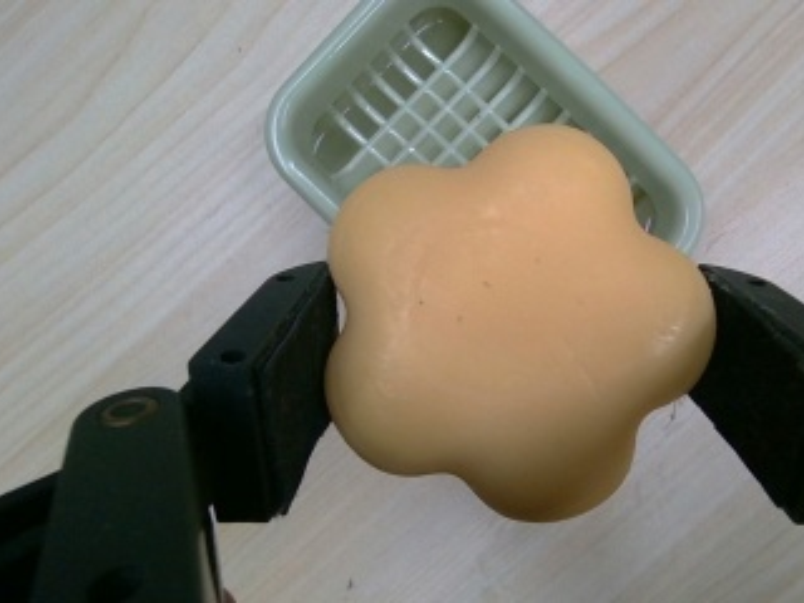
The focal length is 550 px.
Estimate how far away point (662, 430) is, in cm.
19.5
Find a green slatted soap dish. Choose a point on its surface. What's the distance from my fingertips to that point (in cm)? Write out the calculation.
Where the fingertips would meet: at (526, 311), depth ≈ 11.2 cm
Green slatted soap dish: at (435, 71), depth ≈ 17.6 cm
Forward = object depth - fingertip depth = 17.6 - 11.2 = 6.4 cm
Right of the fingertips ≈ -2.3 cm
Down from the fingertips ≈ -7.6 cm
Straight-line distance = √(forward² + right² + down²) = √(6.4² + (-2.3)² + (-7.6)²) = 10.2 cm
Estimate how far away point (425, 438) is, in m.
0.076
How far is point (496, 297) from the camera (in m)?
0.079
